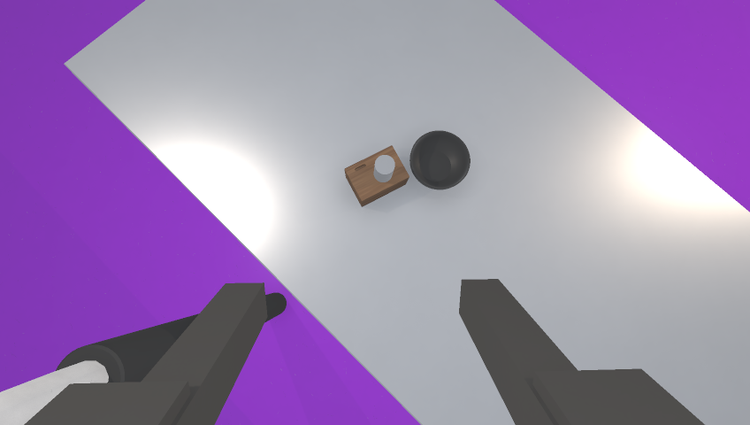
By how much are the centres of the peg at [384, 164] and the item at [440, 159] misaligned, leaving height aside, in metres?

0.086

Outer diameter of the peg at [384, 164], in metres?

0.026

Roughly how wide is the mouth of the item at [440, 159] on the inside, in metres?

0.083

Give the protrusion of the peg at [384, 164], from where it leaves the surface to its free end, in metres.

0.039

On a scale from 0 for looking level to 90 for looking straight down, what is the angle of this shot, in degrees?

80

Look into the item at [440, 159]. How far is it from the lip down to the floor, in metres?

0.032

